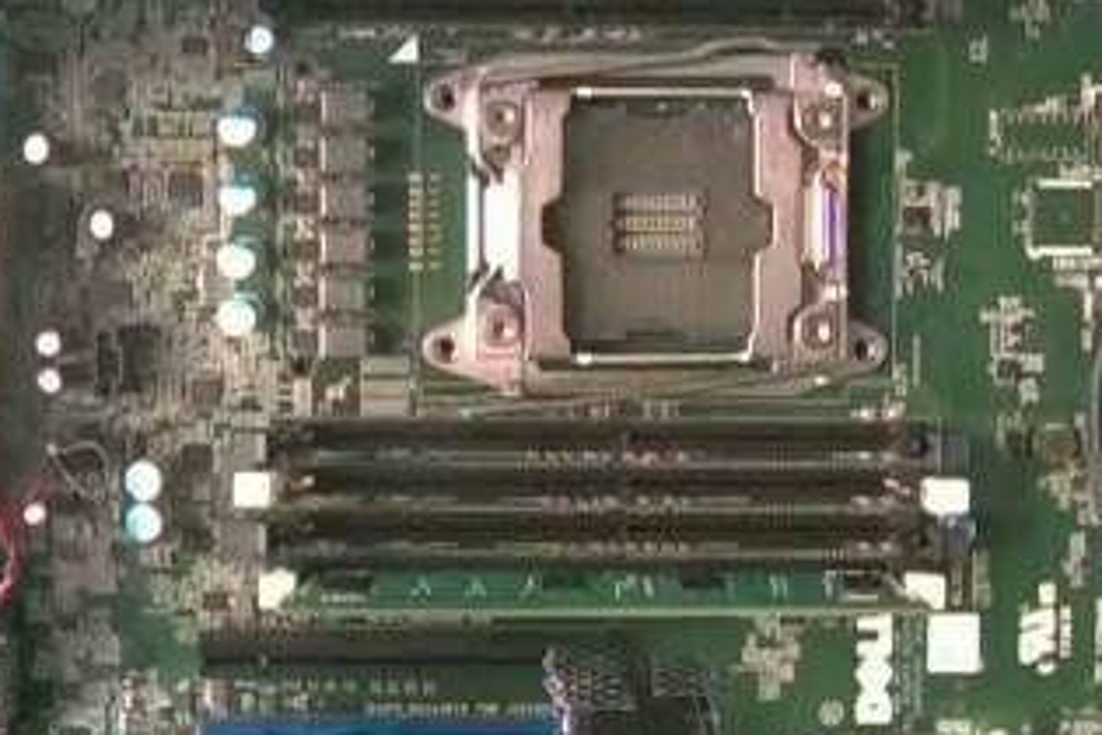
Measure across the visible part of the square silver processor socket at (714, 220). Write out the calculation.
Real span: about 8.5 cm
Opposite edges: (470, 220), (848, 220)
Span in pixels = 848 - 470 = 378 px
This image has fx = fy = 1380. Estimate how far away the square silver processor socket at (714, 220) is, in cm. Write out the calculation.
Distance from the camera = focal length * real span / span in pixels = 1380 * 8.5 / 378 = 31.0 cm
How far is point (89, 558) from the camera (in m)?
0.31
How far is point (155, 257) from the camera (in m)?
0.31
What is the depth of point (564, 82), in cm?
31.0
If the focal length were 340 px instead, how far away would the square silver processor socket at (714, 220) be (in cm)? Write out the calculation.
Distance from the camera = focal length * real span / span in pixels = 340 * 8.5 / 378 = 7.6 cm
